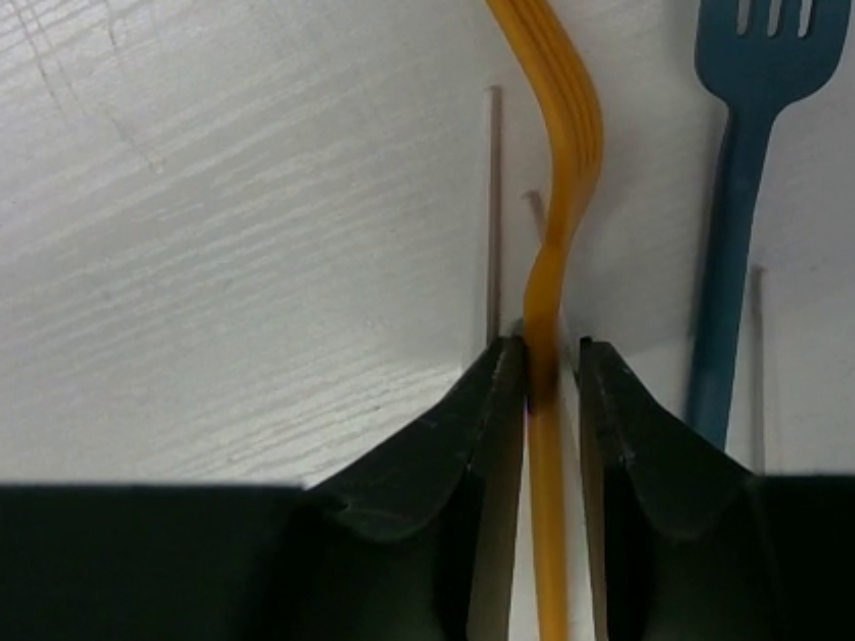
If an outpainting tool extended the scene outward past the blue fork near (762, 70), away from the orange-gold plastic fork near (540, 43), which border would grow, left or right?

Right.

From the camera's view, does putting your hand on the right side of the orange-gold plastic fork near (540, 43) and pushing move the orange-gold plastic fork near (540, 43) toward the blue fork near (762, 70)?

No.

